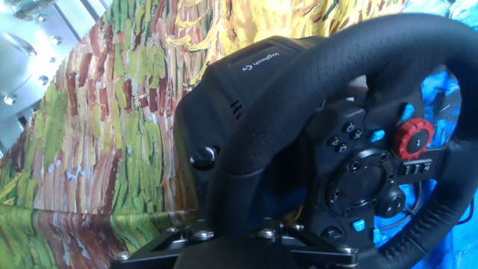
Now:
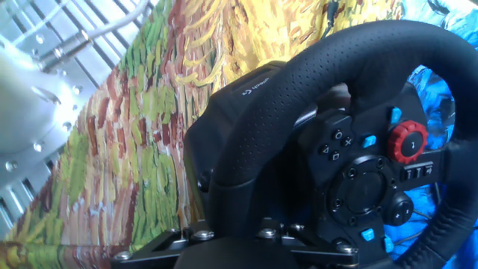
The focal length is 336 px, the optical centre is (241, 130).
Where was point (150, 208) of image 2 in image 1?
[133, 177]
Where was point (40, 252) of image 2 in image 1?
[12, 215]
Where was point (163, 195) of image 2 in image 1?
[148, 164]
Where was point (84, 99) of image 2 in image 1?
[64, 52]
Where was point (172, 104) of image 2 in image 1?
[162, 68]
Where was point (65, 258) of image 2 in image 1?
[40, 223]
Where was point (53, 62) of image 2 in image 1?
[29, 6]
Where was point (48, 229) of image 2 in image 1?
[20, 190]
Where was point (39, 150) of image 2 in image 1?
[10, 104]
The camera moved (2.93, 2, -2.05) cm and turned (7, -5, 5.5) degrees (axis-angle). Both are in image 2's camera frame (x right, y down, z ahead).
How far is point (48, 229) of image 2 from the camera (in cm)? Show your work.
Same point in image 1: (20, 190)
Lens distortion: small
Without the rotation = (20, 190) rotated by (-7, 5, -5.5) degrees = (62, 249)
Parallax in y = 249 − 229 = 20 px
Pixels from centre = 249 − 130 = 119 px
Depth = (focal length × move down − pixels from centre × move ahead) / parallax = (336 × 2 − 119 × (-2.05)) / 20 = (672 − (-243.95)) / 20 = 915.95 / 20 = 45.8 cm
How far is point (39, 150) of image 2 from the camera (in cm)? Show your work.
Same point in image 1: (10, 104)
Lens distortion: small
Without the rotation = (10, 104) rotated by (-7, 5, -5.5) degrees = (51, 165)
Parallax in y = 165 − 150 = 15 px
Pixels from centre = 165 − 130 = 35 px
Depth = (focal length × move down − pixels from centre × move ahead) / parallax = (336 × 2 − 35 × (-2.05)) / 15 = (672 − (-71.75)) / 15 = 743.75 / 15 = 49.6 cm
